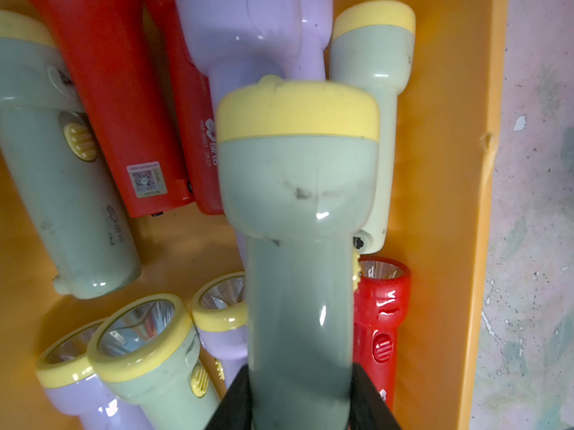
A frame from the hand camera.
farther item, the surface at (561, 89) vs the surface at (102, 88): surface at (561, 89)
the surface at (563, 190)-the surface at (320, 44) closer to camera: surface at (320, 44)
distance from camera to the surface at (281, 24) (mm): 92
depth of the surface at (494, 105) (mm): 99
